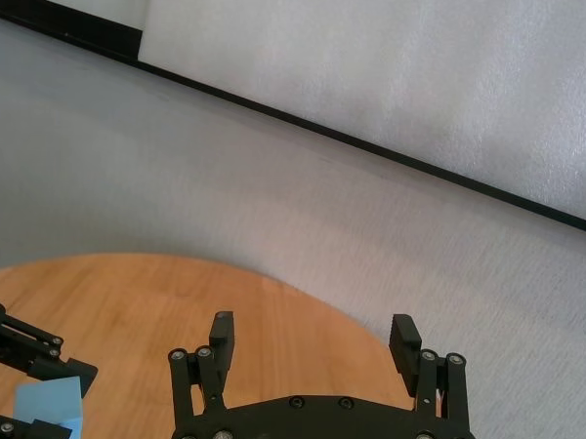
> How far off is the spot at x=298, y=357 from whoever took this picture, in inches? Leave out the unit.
17.9
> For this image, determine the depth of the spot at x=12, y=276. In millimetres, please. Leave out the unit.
432
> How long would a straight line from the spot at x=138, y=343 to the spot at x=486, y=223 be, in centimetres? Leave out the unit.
42.7
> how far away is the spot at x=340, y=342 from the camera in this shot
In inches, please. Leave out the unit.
19.9
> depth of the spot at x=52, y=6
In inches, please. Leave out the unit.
25.6
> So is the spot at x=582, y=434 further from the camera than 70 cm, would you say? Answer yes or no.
No
